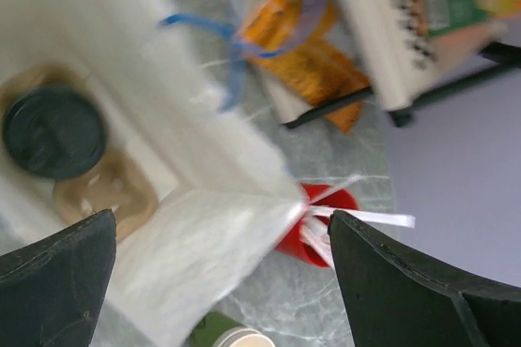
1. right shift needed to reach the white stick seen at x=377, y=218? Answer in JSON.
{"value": true}
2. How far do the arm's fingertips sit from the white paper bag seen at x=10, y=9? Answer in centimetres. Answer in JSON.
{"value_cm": 35.2}
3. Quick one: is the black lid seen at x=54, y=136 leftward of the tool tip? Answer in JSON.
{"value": true}
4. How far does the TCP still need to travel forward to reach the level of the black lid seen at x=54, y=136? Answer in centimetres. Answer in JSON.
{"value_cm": 15.1}
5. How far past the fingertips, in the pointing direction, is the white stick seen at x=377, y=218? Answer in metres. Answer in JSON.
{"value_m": 0.171}
